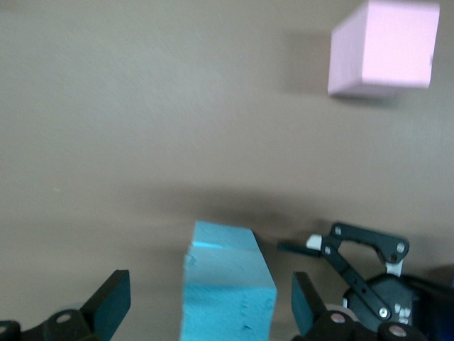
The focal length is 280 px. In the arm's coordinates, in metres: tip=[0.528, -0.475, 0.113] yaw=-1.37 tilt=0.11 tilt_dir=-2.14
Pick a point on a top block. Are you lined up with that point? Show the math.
Top block: pixel (225, 285)
Where the gripper would land: (209, 214)
Offset right in the image ≈ 0.008 m
Offset up in the image ≈ -0.009 m
Image right, in the arm's axes = (cos(yaw), sin(yaw)) = (cos(-1.37), sin(-1.37)) = (0.199, -0.980)
Image up, in the arm's axes = (-sin(yaw), cos(yaw)) = (0.980, 0.199)
Move = offset right × image right + offset up × image up = 0.008 × (0.199, -0.980) + (-0.009) × (0.980, 0.199) = (-0.007, -0.010) m
Target = tip + move = (0.528, -0.475) + (-0.007, -0.010) = (0.521, -0.485) m
Distance to move = √((-0.007)² + (-0.010)²) = 0.012 m
Lined up (within 0.02 m)? 0.012 < 0.02, so yes
